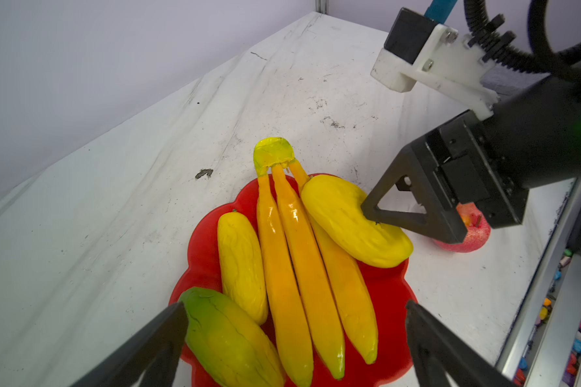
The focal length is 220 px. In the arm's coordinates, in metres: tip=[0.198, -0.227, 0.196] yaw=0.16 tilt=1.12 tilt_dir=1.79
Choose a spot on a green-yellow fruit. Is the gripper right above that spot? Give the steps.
Green-yellow fruit: at (227, 337)
Spot straight below the gripper: (311, 344)
Offset right in the image ≈ -0.071 m
Offset up in the image ≈ 0.005 m
Image right, in the arm's axes = (cos(yaw), sin(yaw)) = (cos(0.16), sin(0.16)) = (0.987, 0.159)
Image up, in the arm's axes = (-sin(yaw), cos(yaw)) = (-0.159, 0.987)
Move = offset right × image right + offset up × image up = -0.071 × (0.987, 0.159) + 0.005 × (-0.159, 0.987) = (-0.071, -0.006) m
New position = tip + move = (0.198, -0.227) + (-0.071, -0.006) = (0.127, -0.233) m
Length of the move = √((-0.071)² + (-0.006)²) = 0.071 m
Lined up (within 0.02 m)? 0.071 ≥ 0.02, so no
